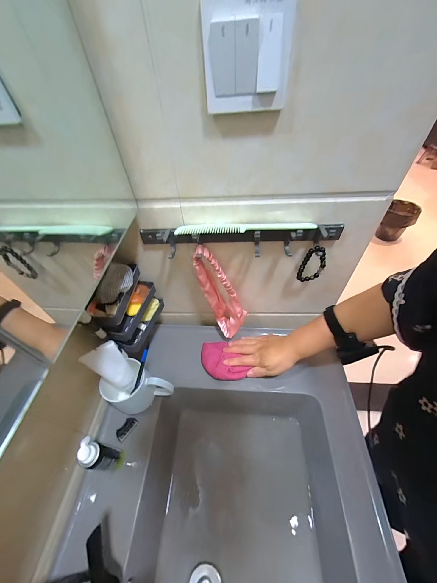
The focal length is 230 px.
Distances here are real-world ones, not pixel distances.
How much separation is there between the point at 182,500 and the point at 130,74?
0.785 m

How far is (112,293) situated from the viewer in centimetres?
38.2

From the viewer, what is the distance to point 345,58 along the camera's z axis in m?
0.211

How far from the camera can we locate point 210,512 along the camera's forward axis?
0.534m

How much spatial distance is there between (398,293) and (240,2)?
0.367 metres

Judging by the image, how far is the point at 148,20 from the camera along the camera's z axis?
0.730 feet

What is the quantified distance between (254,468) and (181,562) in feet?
0.770

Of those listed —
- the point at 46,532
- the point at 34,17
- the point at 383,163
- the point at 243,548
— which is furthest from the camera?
the point at 243,548

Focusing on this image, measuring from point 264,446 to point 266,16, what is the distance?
0.788 metres

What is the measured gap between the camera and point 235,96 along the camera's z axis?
246mm

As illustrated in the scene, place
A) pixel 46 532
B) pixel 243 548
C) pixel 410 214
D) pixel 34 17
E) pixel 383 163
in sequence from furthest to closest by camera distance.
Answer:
1. pixel 410 214
2. pixel 243 548
3. pixel 46 532
4. pixel 383 163
5. pixel 34 17

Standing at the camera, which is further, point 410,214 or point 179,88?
point 410,214

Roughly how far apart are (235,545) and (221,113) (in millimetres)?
797

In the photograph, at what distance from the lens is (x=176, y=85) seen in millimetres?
255

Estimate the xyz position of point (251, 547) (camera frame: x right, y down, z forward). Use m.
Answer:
(0.071, 0.561, 0.501)

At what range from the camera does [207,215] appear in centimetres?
37.1

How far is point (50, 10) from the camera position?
8.29 inches

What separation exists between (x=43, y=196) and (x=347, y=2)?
1.413 ft

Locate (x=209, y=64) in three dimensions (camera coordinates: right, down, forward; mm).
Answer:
(-10, -232, 234)

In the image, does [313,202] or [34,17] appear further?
[313,202]

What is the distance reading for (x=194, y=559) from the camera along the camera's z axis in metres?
0.473

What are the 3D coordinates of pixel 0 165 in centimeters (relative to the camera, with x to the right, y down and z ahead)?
(-31.3, -18.0, 32.8)

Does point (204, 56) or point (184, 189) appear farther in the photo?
point (184, 189)
